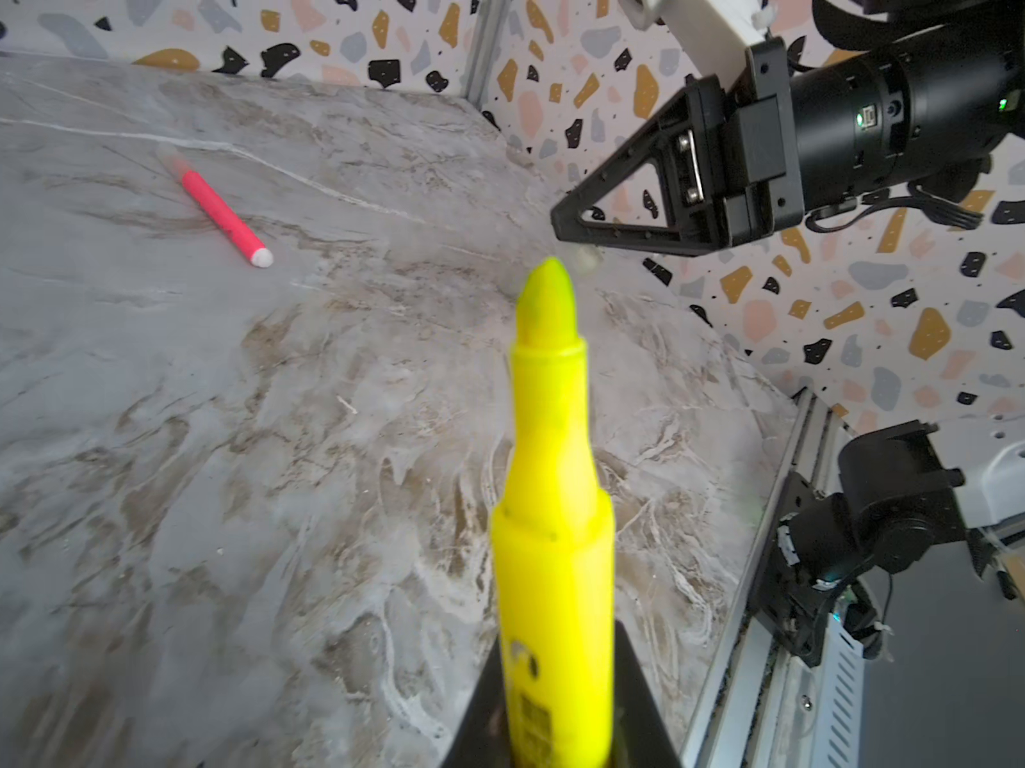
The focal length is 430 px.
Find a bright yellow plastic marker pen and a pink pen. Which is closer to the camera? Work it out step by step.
Bright yellow plastic marker pen: at (557, 649), depth ≈ 5.2 cm
Pink pen: at (202, 193), depth ≈ 34.2 cm
Depths: 5.2 < 34.2
Closer: bright yellow plastic marker pen
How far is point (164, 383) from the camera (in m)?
0.26
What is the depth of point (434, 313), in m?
0.40
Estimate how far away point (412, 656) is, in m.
0.24
